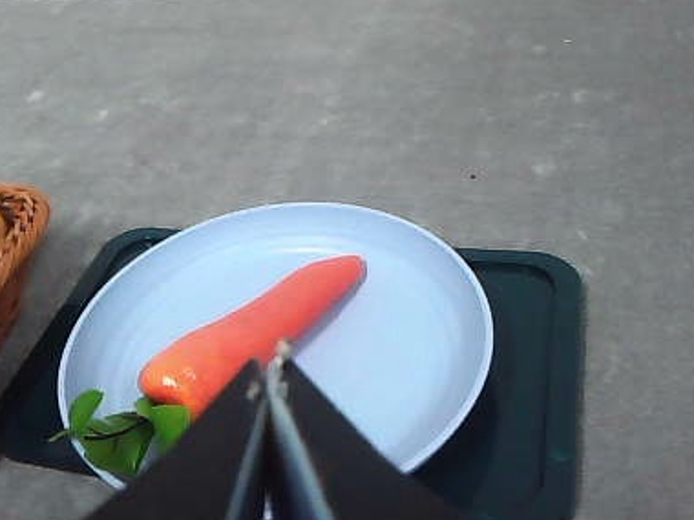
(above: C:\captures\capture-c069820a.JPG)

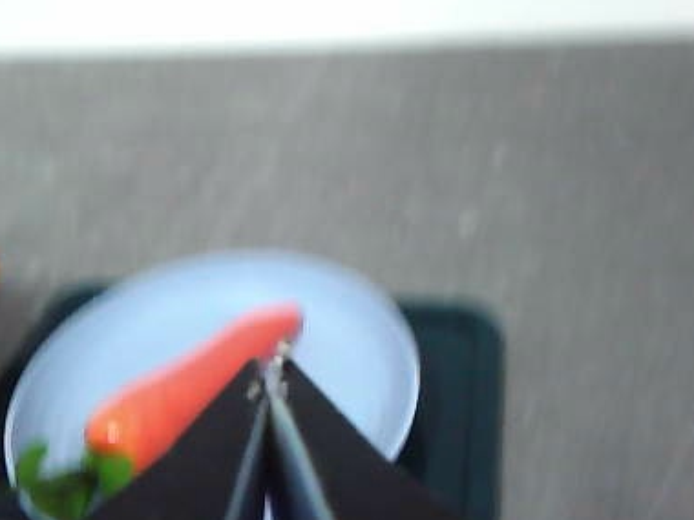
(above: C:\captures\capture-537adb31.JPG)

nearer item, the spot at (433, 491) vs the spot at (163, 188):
The spot at (433, 491)
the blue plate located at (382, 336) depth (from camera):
42.6 cm
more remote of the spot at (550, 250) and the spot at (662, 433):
The spot at (550, 250)
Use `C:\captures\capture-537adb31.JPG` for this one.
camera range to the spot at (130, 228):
56.6 cm
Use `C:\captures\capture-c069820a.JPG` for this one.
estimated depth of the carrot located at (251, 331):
37.2 cm
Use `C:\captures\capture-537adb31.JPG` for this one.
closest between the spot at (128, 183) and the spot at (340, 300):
The spot at (340, 300)
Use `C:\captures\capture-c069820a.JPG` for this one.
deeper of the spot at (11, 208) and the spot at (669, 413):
The spot at (11, 208)
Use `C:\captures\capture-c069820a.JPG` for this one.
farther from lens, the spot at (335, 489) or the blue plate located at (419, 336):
The blue plate located at (419, 336)
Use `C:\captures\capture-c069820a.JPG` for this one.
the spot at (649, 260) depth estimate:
43.6 cm
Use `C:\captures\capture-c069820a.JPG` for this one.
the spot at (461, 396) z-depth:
34.7 cm
